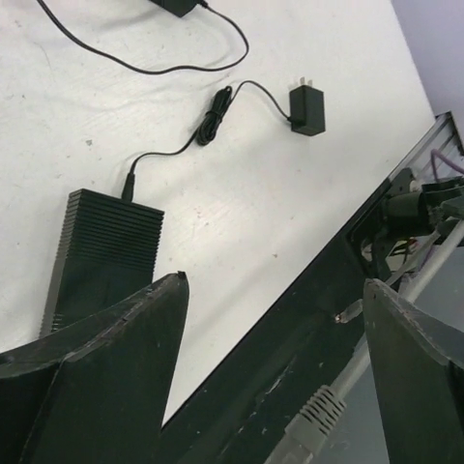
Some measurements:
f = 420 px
(1) In the approach direction, what's the distance between the fingertips and the ribbed black box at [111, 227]?
Solution: 12 centimetres
(2) How much do the fingers need to go left or right to get in line with the ribbed black box?
Solution: 13 centimetres left
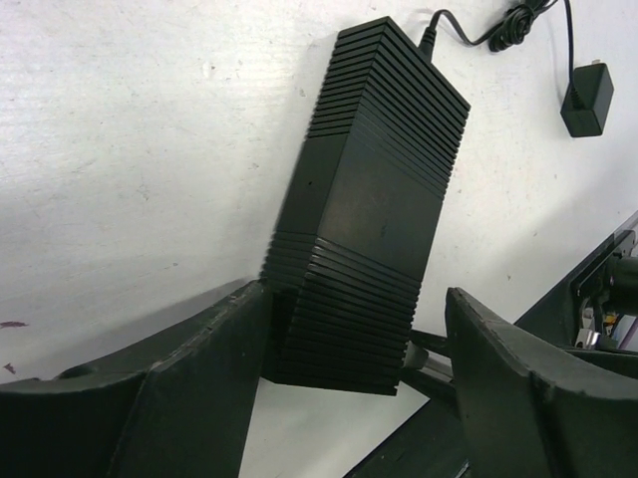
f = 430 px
(3) In the approach direction, what's the distance between the fingertips and the plug at [587, 100]?
Solution: 22 centimetres
(4) How much do the fingers need to go left or right to get in line with the plug at [587, 100]?
Solution: 17 centimetres right
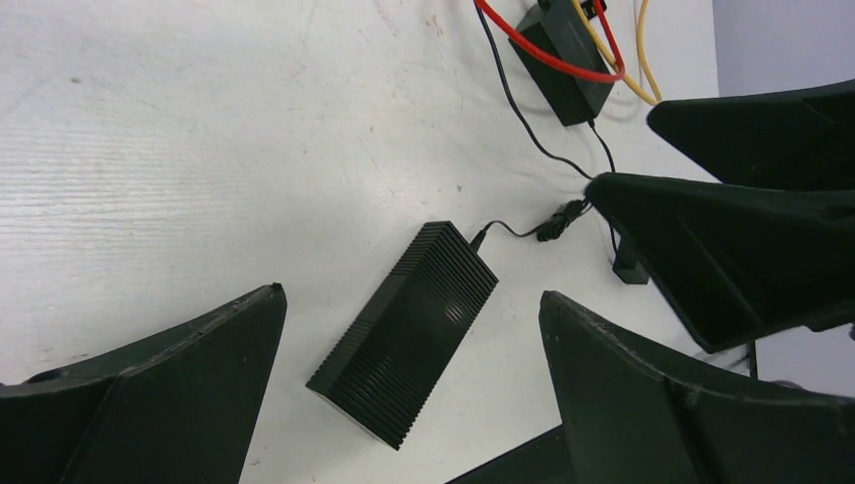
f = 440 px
(5) In the approach direction, what's the distance between the fingertips and the small black wall adapter at [551, 25]?
Solution: 30 centimetres
(6) How much do the fingers need to go left or right to get in line with the small black wall adapter at [551, 25]?
Solution: 11 centimetres right
